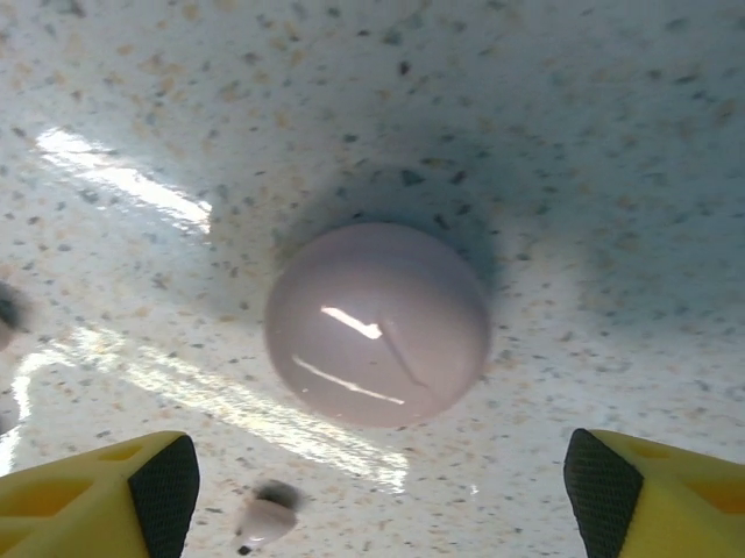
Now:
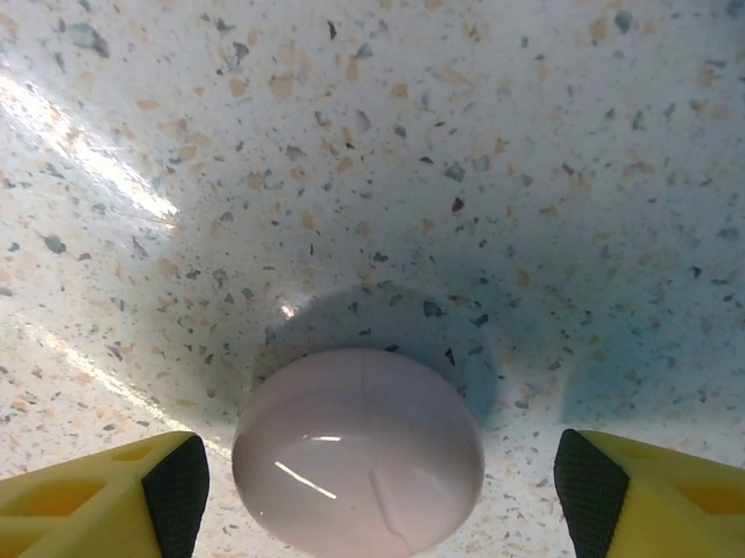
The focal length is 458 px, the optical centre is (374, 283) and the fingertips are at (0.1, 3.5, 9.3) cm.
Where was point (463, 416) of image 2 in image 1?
[464, 272]
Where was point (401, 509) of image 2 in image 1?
[420, 361]
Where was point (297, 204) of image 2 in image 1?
[267, 106]
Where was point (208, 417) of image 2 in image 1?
[249, 328]
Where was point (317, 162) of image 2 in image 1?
[272, 62]
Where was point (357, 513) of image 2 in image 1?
[378, 367]
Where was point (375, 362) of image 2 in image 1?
[366, 231]
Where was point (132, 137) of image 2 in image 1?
[121, 83]
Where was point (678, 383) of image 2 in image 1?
[674, 200]
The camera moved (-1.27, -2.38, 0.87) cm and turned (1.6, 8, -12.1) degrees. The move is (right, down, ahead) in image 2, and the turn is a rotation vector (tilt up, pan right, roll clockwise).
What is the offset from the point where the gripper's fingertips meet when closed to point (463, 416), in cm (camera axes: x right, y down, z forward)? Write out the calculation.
In image 1: (464, 272)
Lens distortion: small
Corrected for the turn = (464, 272) rotated by (-1.6, -8, 12.1) degrees = (398, 297)
Disparity in y = 297 - 416 = -119 px
Pixels from centre = 297 - 283 = 14 px
Depth = (focal length * move down - pixels from centre * move ahead) / disparity = (458 * (-2.38) - 14 * 0.87) / (-119) = (-1090.04 - 12.18) / (-119) = -1102.22 / (-119) = 9.3 cm
Right of the camera = (x - centre x) * depth / focal length = (463 - 374) * 9.3 / 458 = 1.8 cm
Down from the camera = (y - centre y) * depth / focal length = (416 - 283) * 9.3 / 458 = 2.7 cm
Offset = (right, down, depth) - fingertips = (1.8, 2.7, 9.3) - (0.1, 3.5, 9.3) = (1.7, -0.8, 0.0) cm
Between the fingers? yes
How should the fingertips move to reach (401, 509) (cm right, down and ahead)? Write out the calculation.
In image 1: (420, 361)
Lens distortion: small
Corrected for the turn = (420, 361) rotated by (-1.6, -8, 12.1) degrees = (338, 375)
Disparity in y = 375 - 509 = -134 px
Pixels from centre = 375 - 283 = 92 px
Depth = (focal length * move down - pixels from centre * move ahead) / disparity = (458 * (-2.38) - 92 * 0.87) / (-134) = (-1090.04 - 80.04) / (-134) = -1170.08 / (-134) = 8.7 cm
Right of the camera = (x - centre x) * depth / focal length = (401 - 374) * 8.7 / 458 = 0.5 cm
Down from the camera = (y - centre y) * depth / focal length = (509 - 283) * 8.7 / 458 = 4.3 cm
Offset = (right, down, depth) - fingertips = (0.5, 4.3, 8.7) - (0.1, 3.5, 9.3) = (0.4, 0.8, -0.6) cm
Between the fingers? yes
